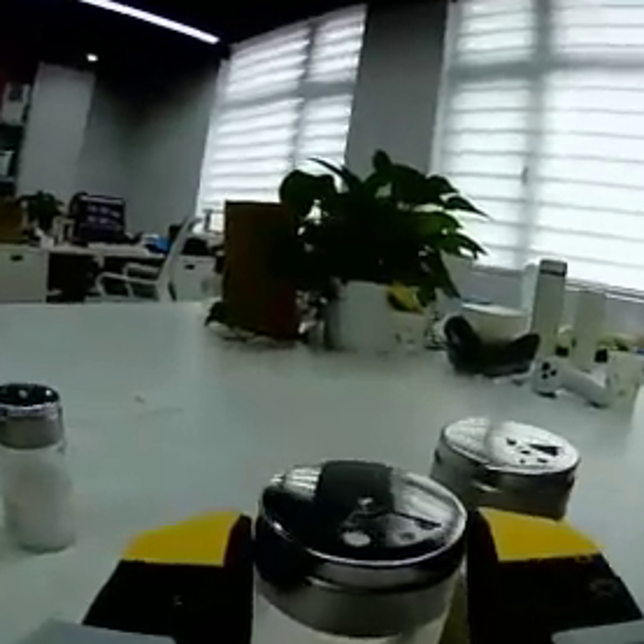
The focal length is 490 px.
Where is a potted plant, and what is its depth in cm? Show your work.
Position in the image: (377, 235)
Edges: (297, 267), (460, 232)
Span in pixels = √((460 - 297)² + (267 - 232)²) = 167 px
True span ≈ 29.6 cm
Distance = focal length × true span / span in pixels = 490 × 29.6 / 167 = 86.9 cm
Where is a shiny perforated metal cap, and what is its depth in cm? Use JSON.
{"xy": [361, 540], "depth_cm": 9.7}
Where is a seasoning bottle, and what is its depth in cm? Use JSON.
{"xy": [26, 428], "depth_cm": 19.6}
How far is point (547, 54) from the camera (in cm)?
221.5
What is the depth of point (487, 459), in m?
0.15
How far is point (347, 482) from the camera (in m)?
0.12
